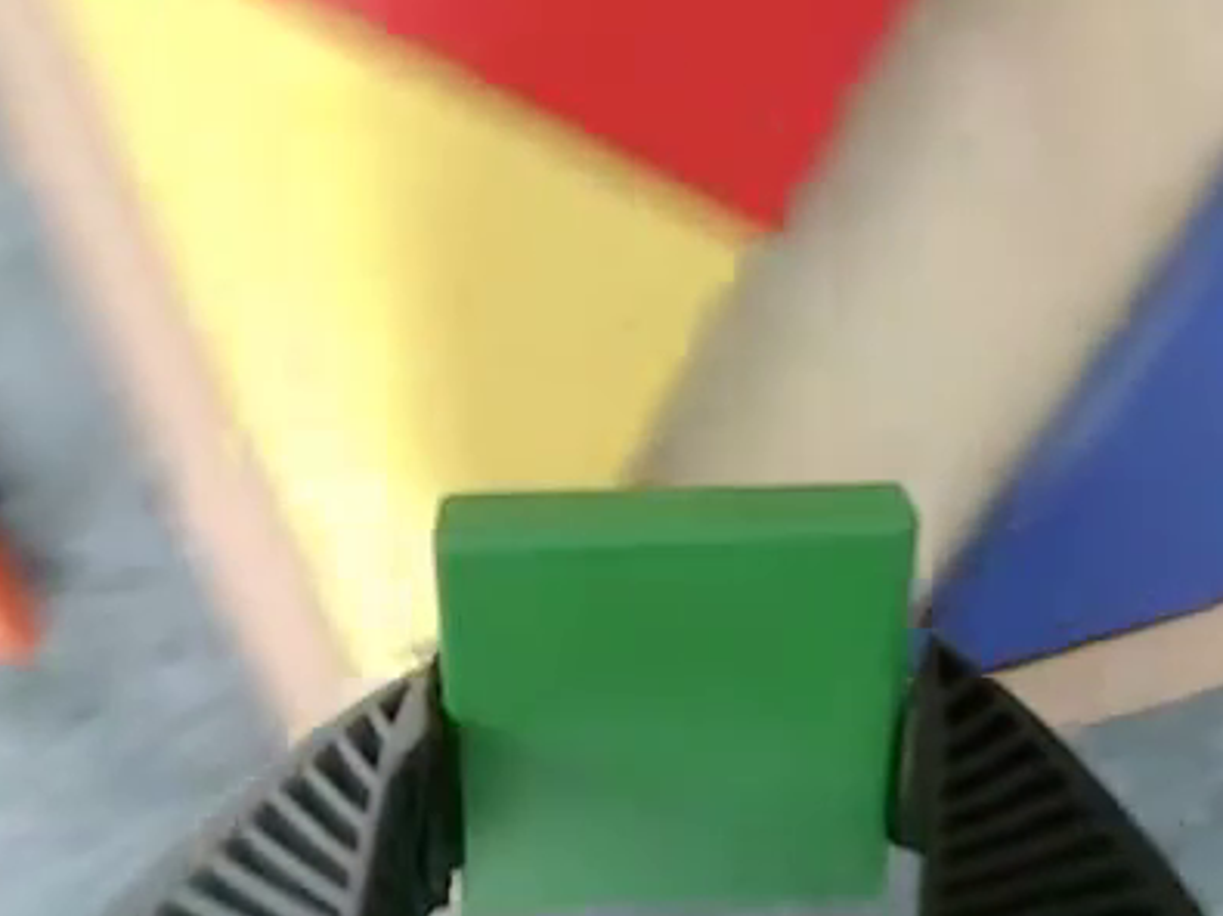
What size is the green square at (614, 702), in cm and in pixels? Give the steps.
Physical span ≈ 3.7 cm
Endpoints: (448, 708), (903, 693)
Span in pixels = √((903 − 448)² + (708 − 693)²) = 455 px
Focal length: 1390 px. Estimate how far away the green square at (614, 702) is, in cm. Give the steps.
Distance = focal length × physical span / span in pixels = 1390 × 3.7 / 455 = 11.3 cm
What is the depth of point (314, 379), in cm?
13.4
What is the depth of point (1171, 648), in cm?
15.1
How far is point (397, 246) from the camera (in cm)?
12.9
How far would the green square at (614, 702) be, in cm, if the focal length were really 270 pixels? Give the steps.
Distance = focal length × physical span / span in pixels = 270 × 3.7 / 455 = 2.2 cm
